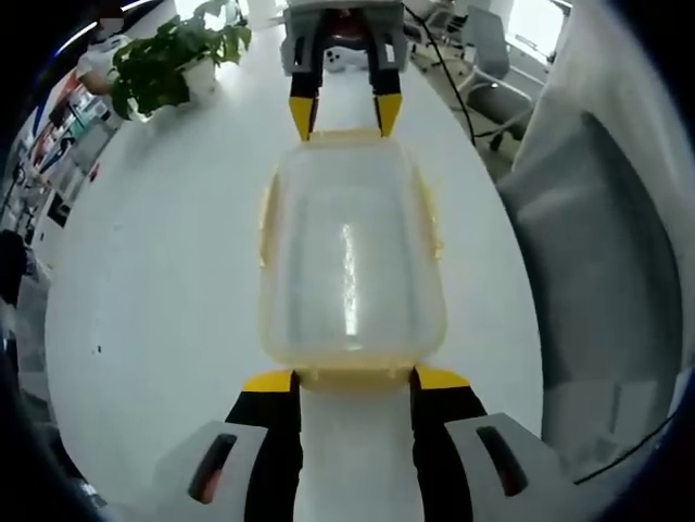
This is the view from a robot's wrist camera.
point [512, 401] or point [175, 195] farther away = point [175, 195]
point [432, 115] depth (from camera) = 12in
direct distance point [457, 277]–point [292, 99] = 8in
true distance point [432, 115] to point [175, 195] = 16in
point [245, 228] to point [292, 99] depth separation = 3in
